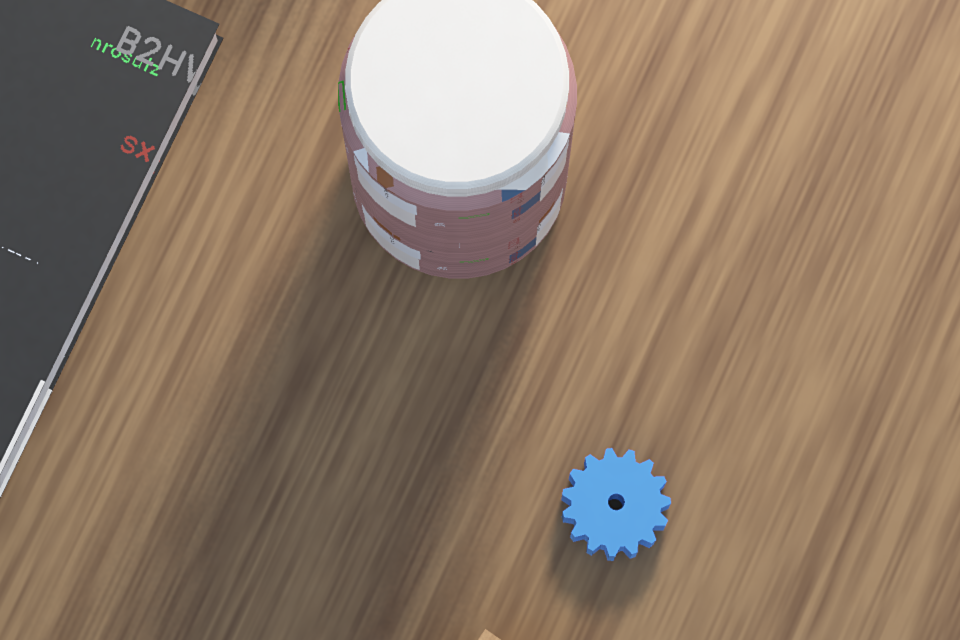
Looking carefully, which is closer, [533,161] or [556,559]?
[533,161]

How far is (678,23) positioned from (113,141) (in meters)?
0.218

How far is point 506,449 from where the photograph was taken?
1.142 meters

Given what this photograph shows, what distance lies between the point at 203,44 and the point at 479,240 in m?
0.143

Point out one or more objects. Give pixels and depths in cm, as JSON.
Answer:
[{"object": "jar", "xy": [458, 130], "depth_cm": 101.9}]

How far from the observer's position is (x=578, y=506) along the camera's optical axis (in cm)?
112.3

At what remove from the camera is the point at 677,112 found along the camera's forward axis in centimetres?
116.6

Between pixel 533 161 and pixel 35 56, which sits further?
pixel 35 56

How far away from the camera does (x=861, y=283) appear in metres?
1.154

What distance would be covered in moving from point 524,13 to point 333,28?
16.2 cm

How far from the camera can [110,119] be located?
1145 millimetres

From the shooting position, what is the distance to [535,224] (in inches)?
43.58

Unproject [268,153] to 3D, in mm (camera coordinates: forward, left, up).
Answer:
(1163, 80, 63)

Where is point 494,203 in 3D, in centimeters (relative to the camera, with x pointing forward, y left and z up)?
(103.5, -0.5, 3.9)

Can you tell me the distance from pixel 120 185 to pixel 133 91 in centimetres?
3.6

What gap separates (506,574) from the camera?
1134mm

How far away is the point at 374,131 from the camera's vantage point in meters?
1.019
